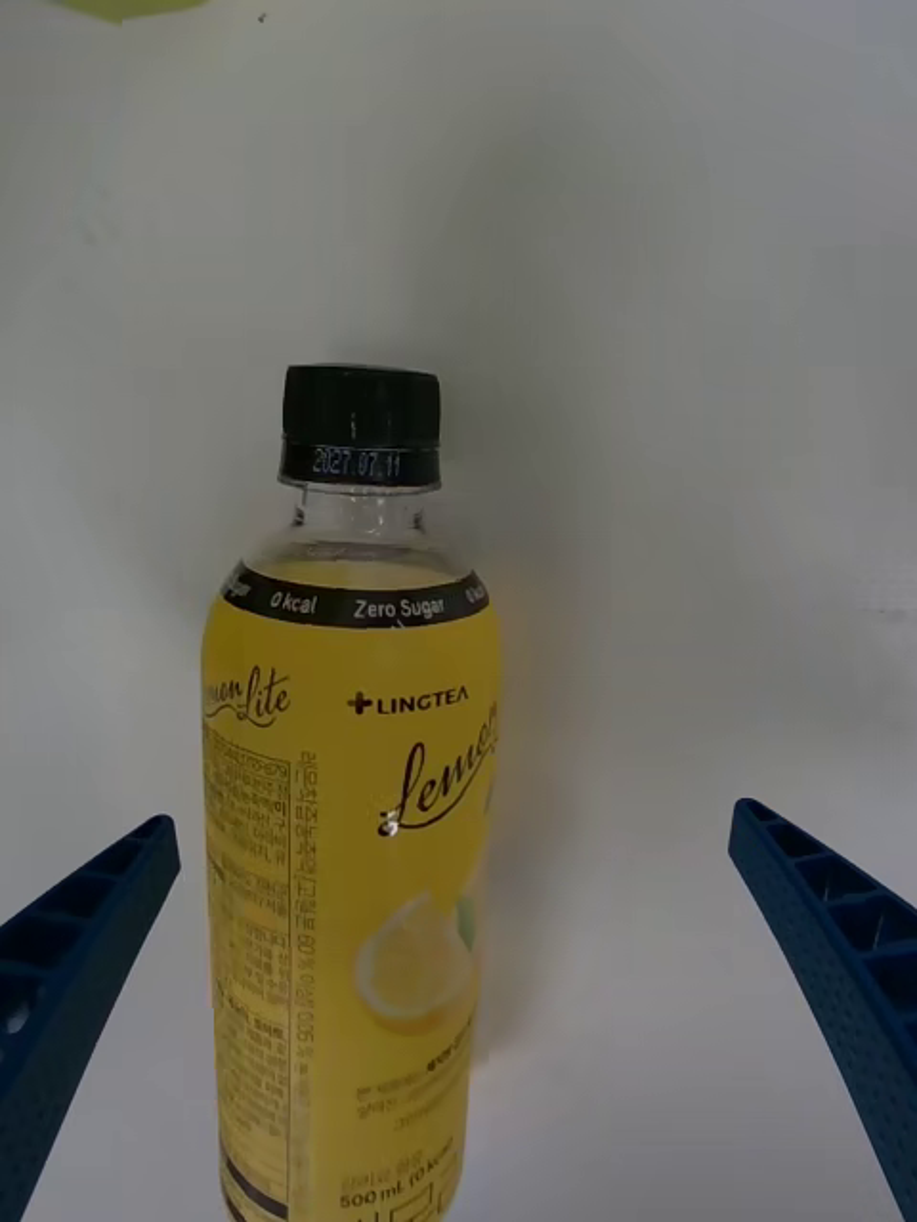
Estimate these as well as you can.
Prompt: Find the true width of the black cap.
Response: about 3.0 centimetres

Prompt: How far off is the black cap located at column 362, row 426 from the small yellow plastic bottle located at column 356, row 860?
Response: about 8.1 centimetres

